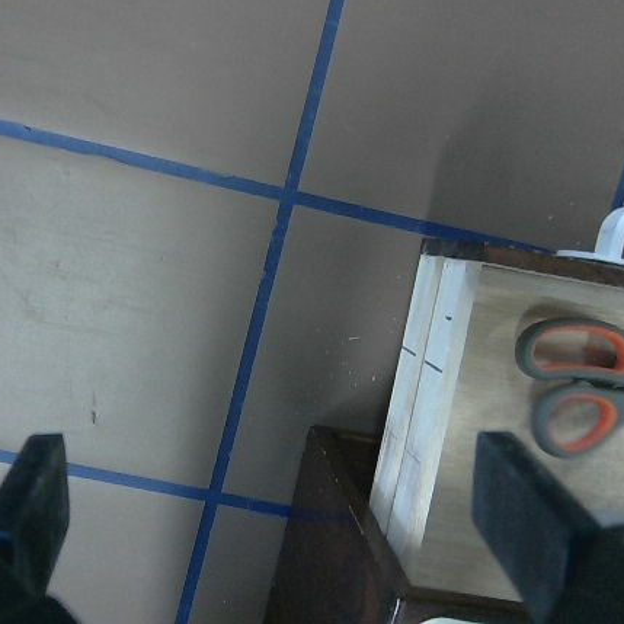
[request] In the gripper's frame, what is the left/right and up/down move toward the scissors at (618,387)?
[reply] Right by 8.4 in / down by 2.9 in
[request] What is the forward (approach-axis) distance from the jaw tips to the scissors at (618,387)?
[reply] 9.0 in
